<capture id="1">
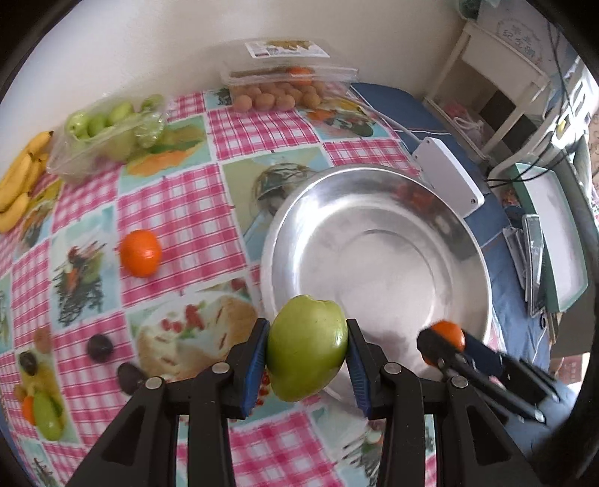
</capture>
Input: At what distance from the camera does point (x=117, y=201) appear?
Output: Roughly 18.3 centimetres.
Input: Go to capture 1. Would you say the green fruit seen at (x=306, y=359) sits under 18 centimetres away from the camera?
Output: Yes.
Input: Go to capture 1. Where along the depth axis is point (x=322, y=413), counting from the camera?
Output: Roughly 15.5 centimetres.
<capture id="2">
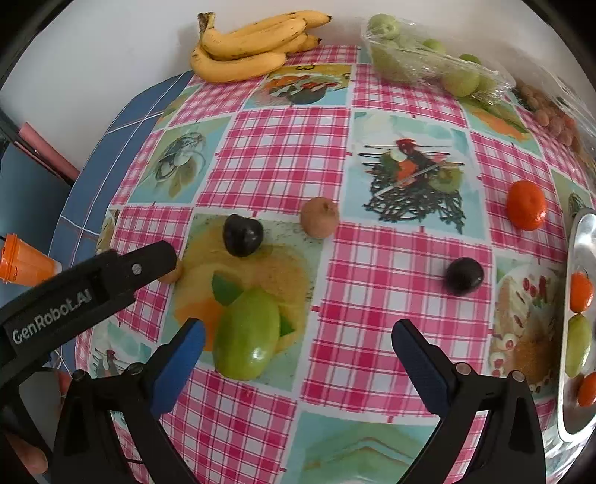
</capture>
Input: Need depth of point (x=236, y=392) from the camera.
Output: Roughly 13.3 centimetres.
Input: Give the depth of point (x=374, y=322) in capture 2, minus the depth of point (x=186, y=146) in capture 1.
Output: -8.9 centimetres.
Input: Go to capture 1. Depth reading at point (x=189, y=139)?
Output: Roughly 22.7 centimetres.
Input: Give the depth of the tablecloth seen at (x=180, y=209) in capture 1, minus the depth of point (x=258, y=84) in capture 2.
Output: -4.0 centimetres.
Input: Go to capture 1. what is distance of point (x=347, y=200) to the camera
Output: Roughly 21.4 centimetres.
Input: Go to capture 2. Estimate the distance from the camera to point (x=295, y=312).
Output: Roughly 14.3 centimetres.
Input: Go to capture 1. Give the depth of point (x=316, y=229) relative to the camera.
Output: Roughly 20.8 centimetres.
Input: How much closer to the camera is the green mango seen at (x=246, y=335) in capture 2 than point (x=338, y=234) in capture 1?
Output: 9.4 centimetres.
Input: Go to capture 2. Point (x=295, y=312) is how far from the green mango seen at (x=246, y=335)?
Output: Roughly 3.8 centimetres.
